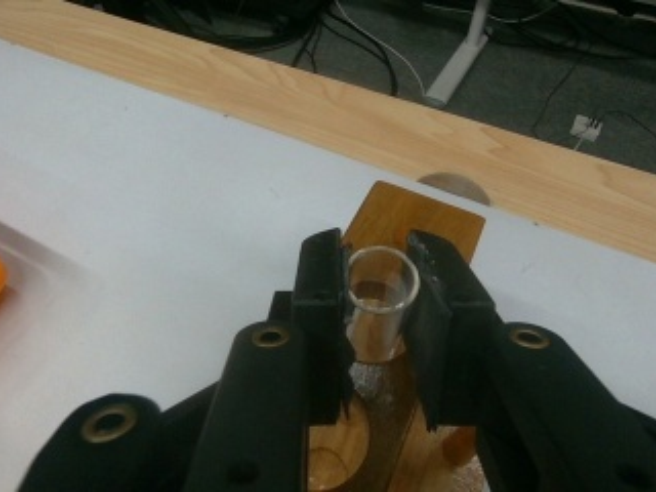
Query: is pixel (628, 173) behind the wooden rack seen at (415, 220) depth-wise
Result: yes
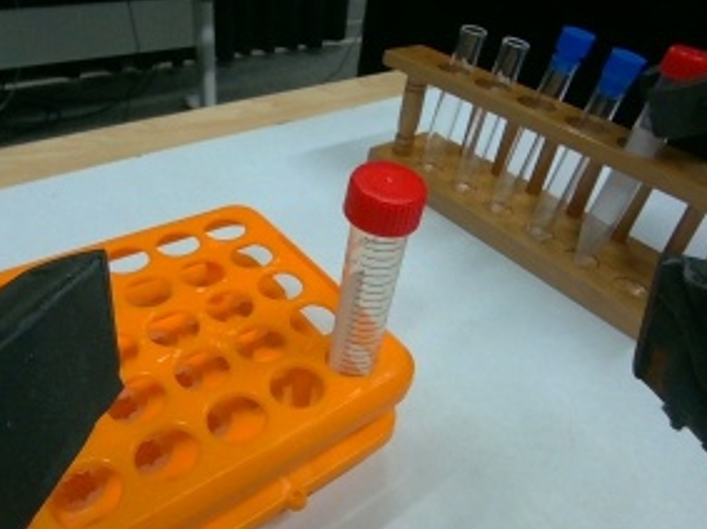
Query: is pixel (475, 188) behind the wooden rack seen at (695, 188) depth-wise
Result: yes
